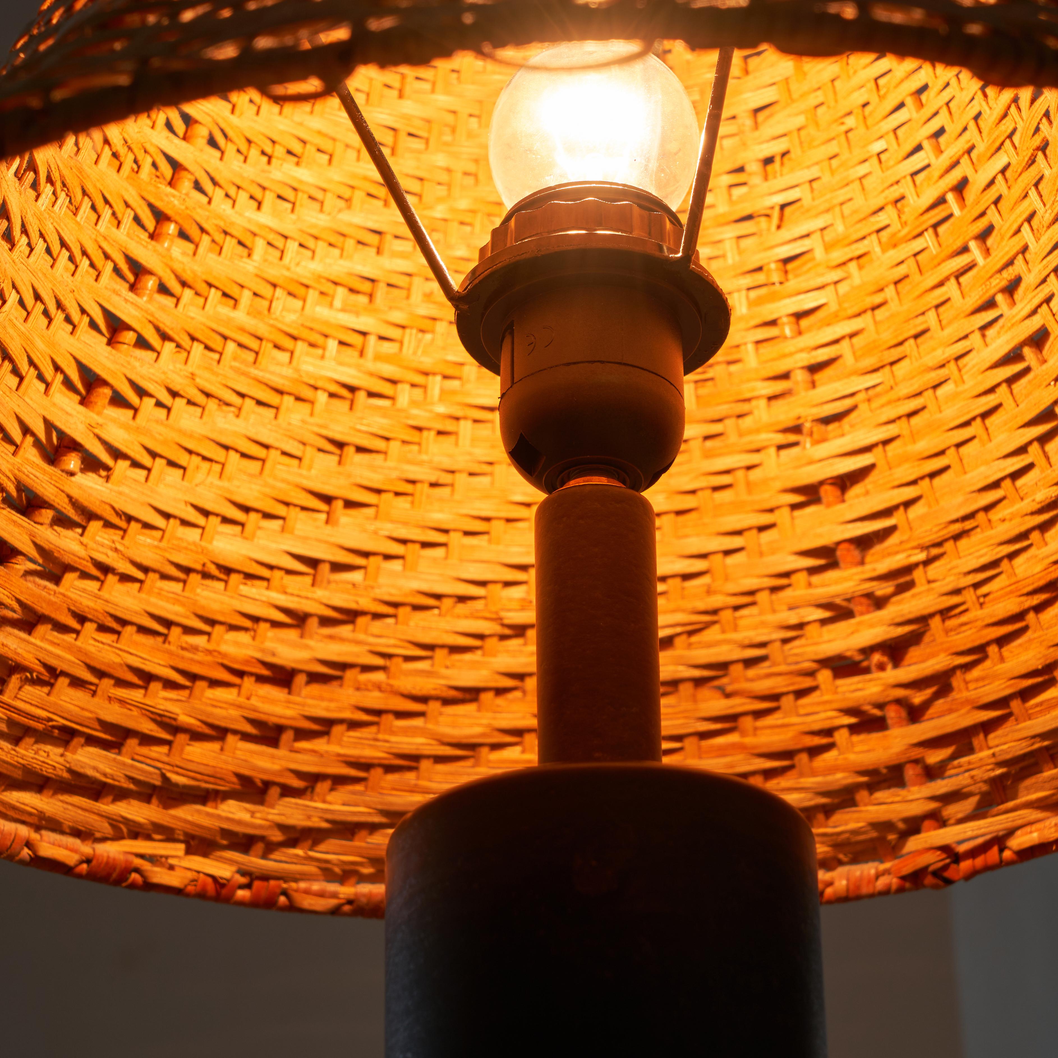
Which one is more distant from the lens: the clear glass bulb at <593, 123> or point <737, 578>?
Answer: Comparing how far the clear glass bulb at <593, 123> and point <737, 578> are from the camera, the farther is point <737, 578>.
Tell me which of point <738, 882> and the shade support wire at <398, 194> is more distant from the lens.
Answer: Between point <738, 882> and the shade support wire at <398, 194>, the object deeper in the scene is the shade support wire at <398, 194>.
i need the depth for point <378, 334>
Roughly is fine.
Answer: The distance from the camera to point <378, 334> is 51 cm.
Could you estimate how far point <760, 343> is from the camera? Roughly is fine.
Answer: Seen from the camera, point <760, 343> lies at a depth of 51 cm.
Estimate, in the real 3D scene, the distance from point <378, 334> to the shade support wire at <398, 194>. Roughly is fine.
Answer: The estimated distance from the shade support wire at <398, 194> to point <378, 334> is 11 cm.
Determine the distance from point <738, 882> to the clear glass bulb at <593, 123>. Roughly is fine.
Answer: Taking depth into account, point <738, 882> and the clear glass bulb at <593, 123> are 18 cm apart.
